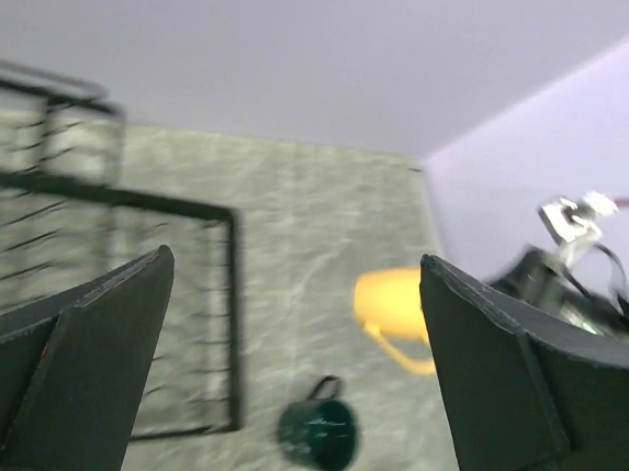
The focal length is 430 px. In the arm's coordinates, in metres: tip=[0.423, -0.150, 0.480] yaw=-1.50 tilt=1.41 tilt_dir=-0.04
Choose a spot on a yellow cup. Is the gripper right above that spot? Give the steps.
Yellow cup: pixel (393, 301)
Going straight down, the gripper lands at: (80, 383)
Gap right in the image ≈ 0.241 m
Gap up in the image ≈ 0.074 m
Image right, in the arm's axes = (cos(yaw), sin(yaw)) = (cos(-1.50), sin(-1.50)) = (0.071, -0.997)
Image up, in the arm's axes = (-sin(yaw), cos(yaw)) = (0.997, 0.071)
Move = gap right × image right + gap up × image up = 0.241 × (0.071, -0.997) + 0.074 × (0.997, 0.071) = (0.091, -0.235) m
Target = tip + move = (0.423, -0.150) + (0.091, -0.235) = (0.514, -0.385) m
Distance to move = √(0.091² + (-0.235)²) = 0.252 m
Lined up (within 0.02 m)? 0.252 ≥ 0.02, so no
